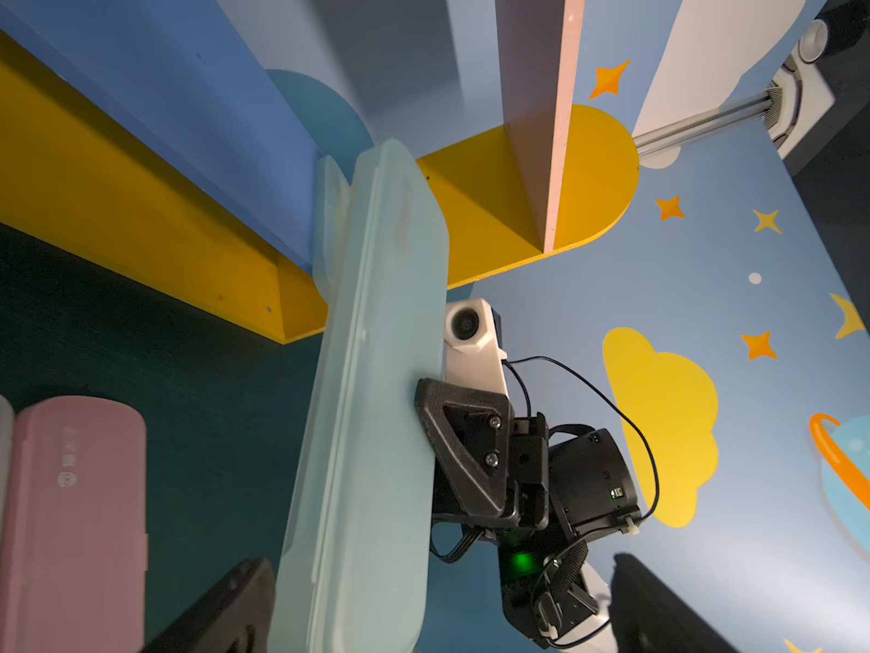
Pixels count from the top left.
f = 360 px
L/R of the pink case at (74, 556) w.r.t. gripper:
left
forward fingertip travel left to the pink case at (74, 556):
0.095 m
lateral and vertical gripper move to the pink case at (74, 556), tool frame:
left 0.241 m; down 0.128 m
